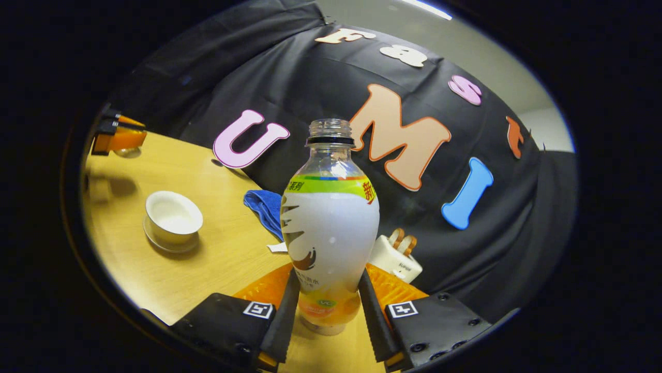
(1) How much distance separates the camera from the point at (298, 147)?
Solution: 64.8 cm
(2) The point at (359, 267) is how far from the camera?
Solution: 9.6 cm
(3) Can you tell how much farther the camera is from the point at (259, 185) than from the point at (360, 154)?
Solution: 13.1 cm
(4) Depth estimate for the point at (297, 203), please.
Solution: 8.3 cm
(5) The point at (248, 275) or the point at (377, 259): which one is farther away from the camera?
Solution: the point at (377, 259)
